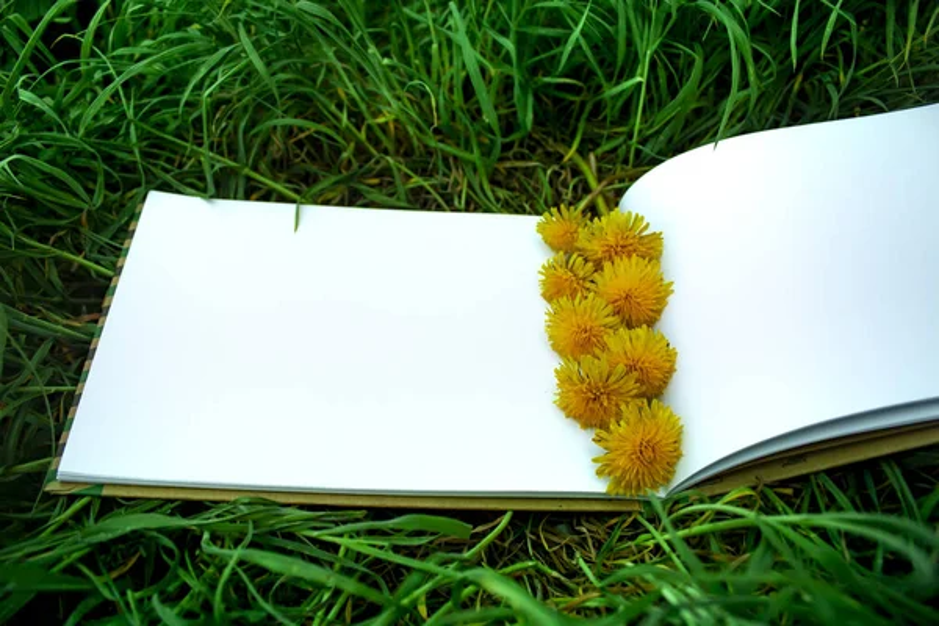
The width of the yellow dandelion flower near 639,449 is 4 cm.
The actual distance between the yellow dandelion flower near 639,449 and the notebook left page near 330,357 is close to 14 cm.
